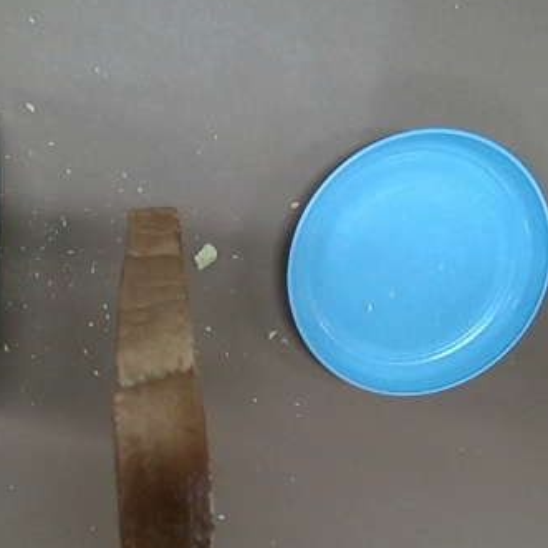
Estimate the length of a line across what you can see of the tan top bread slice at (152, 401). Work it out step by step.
True size ≈ 1.8 cm
Edges: (115, 404), (201, 399)
Size in the image = √((201 − 115)² + (404 − 399)²) = 86 px
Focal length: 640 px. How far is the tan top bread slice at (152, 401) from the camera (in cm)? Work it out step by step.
Depth = focal length × true size ÷ size in the image = 640 × 1.8 ÷ 86 = 13.4 cm
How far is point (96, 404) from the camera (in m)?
0.508
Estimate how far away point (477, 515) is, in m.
0.567
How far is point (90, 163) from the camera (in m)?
0.449
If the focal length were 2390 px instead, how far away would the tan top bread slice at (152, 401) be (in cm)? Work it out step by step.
Depth = focal length × true size ÷ size in the image = 2390 × 1.8 ÷ 86 = 50.0 cm
